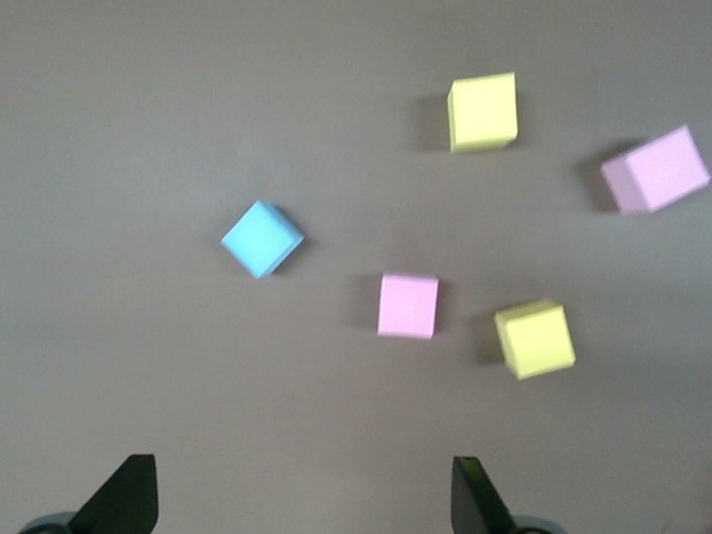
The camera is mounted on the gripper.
Q1. Let's figure out how wide the pink block near x=407, y=296 is.
Options: 106 mm | 32 mm | 59 mm
A1. 59 mm

Q2. Any idea how far the yellow block near x=482, y=102 is from the pink matte foam cube near x=658, y=173?
Options: 344 mm | 188 mm
A2. 188 mm

Q3. Compute the depth of the light blue cube near x=263, y=238 in camera coordinates.
Options: 362 mm | 553 mm
A3. 553 mm

